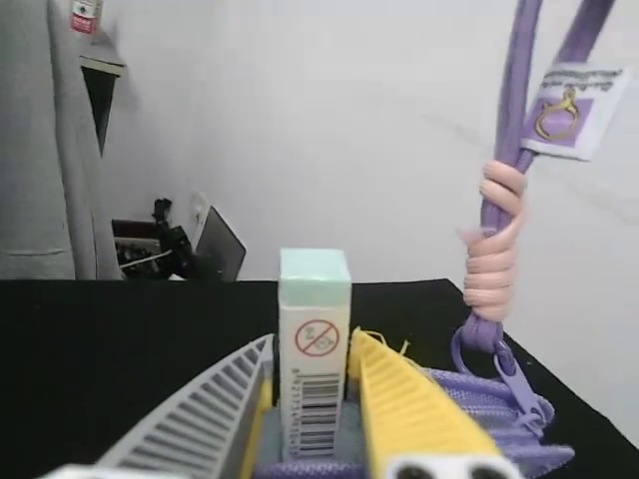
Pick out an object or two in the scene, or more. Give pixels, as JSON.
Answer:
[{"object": "white wall", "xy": [349, 120]}]

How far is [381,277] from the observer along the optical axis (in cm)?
101.8
